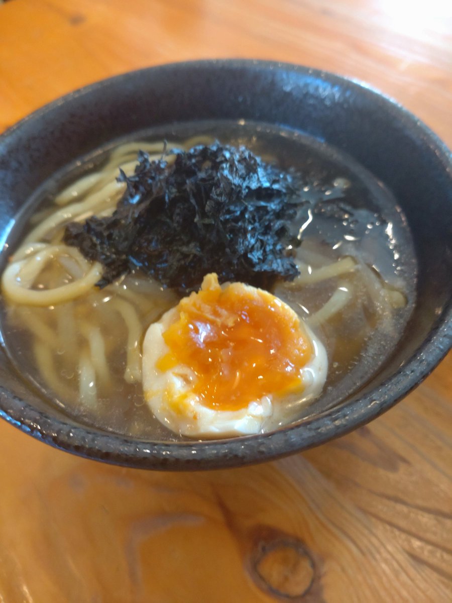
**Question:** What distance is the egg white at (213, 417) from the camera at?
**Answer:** 16.4 cm

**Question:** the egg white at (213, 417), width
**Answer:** 4.8 cm

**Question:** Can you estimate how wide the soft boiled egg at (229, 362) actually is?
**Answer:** 4.5 cm

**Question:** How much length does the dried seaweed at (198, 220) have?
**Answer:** 7.6 cm

